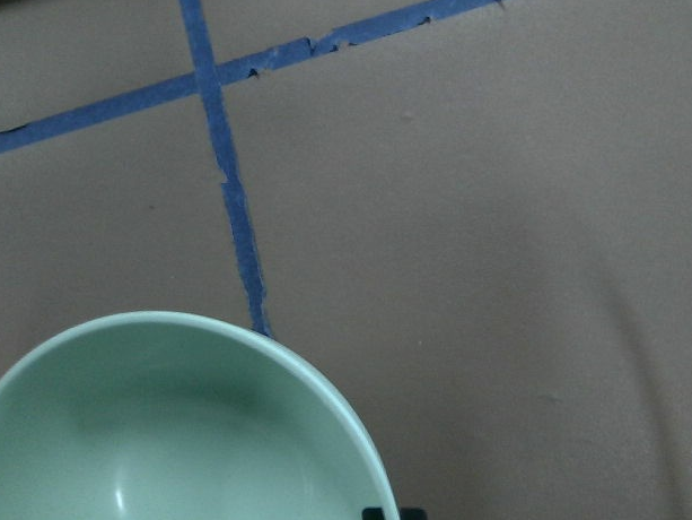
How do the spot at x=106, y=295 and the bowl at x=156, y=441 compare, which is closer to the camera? The bowl at x=156, y=441.
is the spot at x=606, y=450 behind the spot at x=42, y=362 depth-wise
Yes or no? Yes.
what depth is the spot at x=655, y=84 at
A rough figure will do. 206 millimetres.
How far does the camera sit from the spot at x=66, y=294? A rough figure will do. 235 millimetres.
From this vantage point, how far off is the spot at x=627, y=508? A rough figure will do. 197 millimetres.
